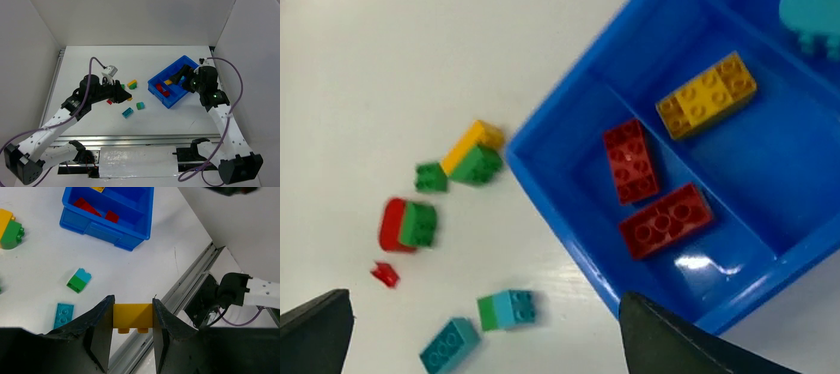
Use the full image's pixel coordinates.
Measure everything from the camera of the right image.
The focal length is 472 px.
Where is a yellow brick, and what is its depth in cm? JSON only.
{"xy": [707, 91], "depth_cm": 33.3}
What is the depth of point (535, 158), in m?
0.379
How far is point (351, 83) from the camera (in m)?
0.665
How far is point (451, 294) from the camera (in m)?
0.504
